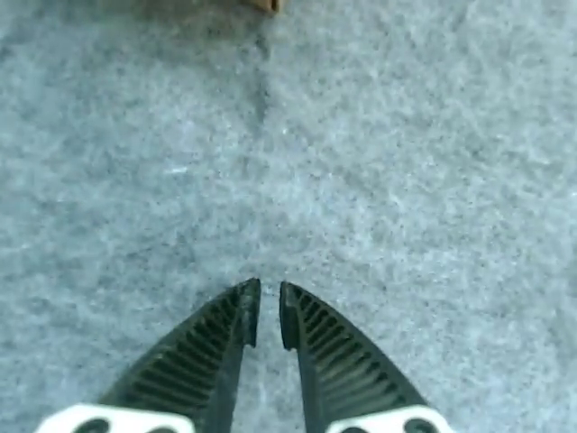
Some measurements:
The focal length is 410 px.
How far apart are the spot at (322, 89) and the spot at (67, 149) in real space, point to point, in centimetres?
My estimate is 8.6 centimetres.

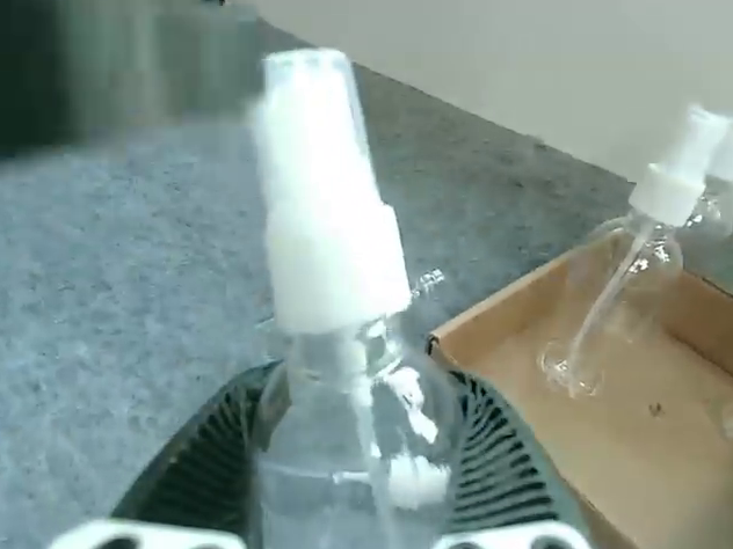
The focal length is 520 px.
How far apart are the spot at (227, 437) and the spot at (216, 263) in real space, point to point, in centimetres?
My estimate is 24.7 centimetres.

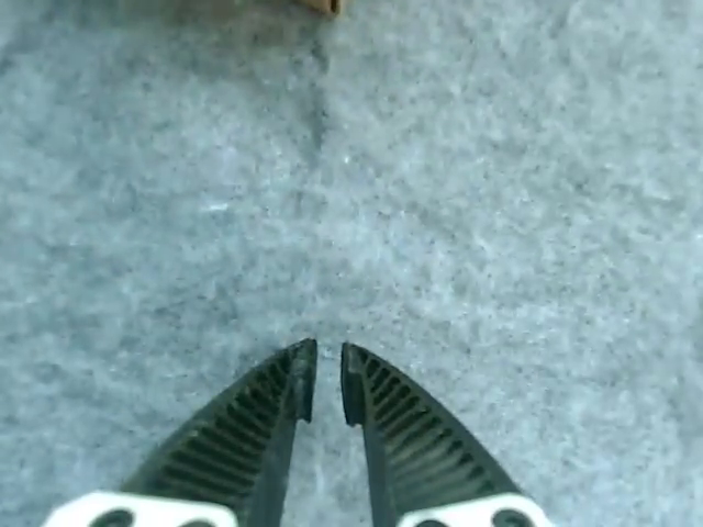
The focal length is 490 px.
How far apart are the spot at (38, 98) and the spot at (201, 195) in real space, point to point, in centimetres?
My estimate is 5.1 centimetres.

